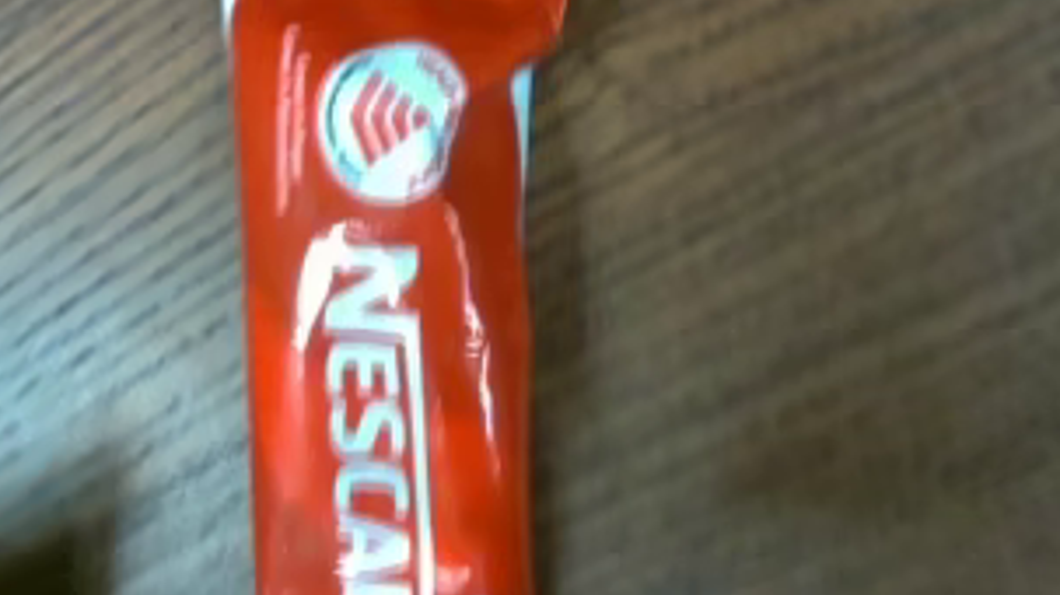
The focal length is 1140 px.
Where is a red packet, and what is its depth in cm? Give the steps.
Position in the image: (393, 8)
Opposite edges: (253, 416), (526, 416)
Size in the image = 526 − 253 = 273 px
Real size ≈ 2.8 cm
Depth = focal length × real size / size in the image = 1140 × 2.8 / 273 = 11.7 cm
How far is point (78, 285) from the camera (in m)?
0.130
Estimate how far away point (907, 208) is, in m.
0.108
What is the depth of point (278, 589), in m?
0.117
